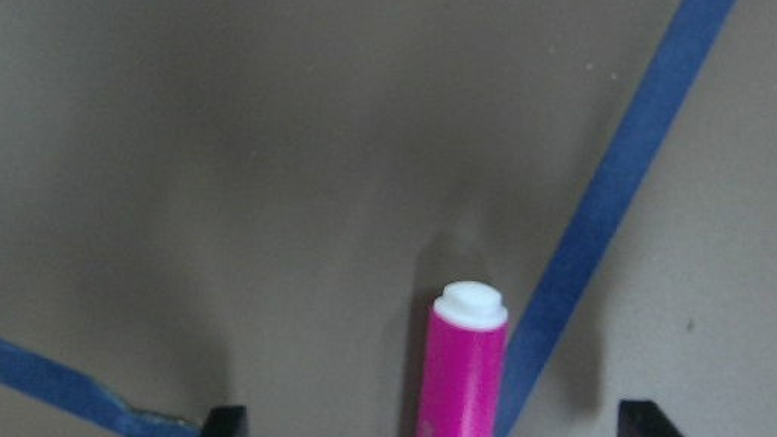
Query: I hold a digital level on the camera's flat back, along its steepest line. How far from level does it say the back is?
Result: 14 deg
